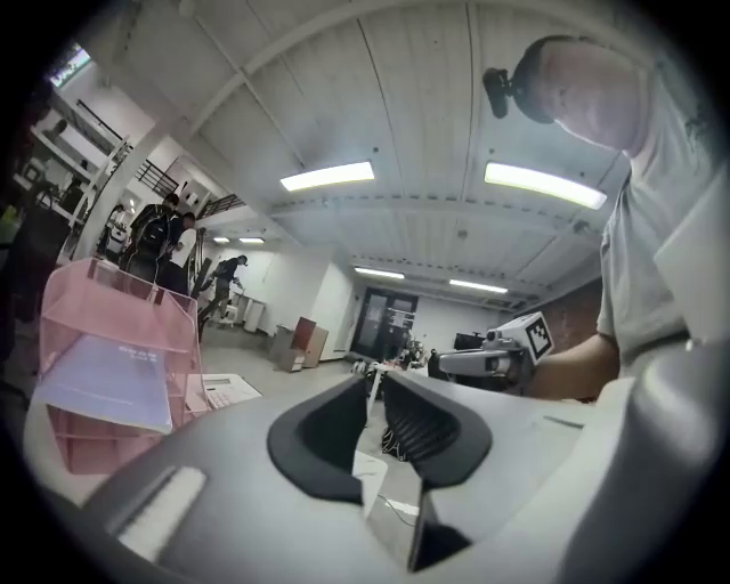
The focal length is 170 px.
For the point at (491,273) versus the point at (330,132), closer to the camera is the point at (330,132).
The distance of the point at (452,180) from the point at (491,273) is about 2.51 m.
Of the point at (269,390) and the point at (353,332), the camera is closer to the point at (269,390).
Looking through the camera, the point at (257,387) is about 1.78 m away.
The distance from the camera to the point at (452,180) is 1.64 m.
The point at (459,321) is at a depth of 4.55 m.
Going straight from the point at (353,332) to the point at (269,390) covers 3.51 m.
The 3D distance between the point at (330,132) and the point at (257,387) comes to 3.10 m.
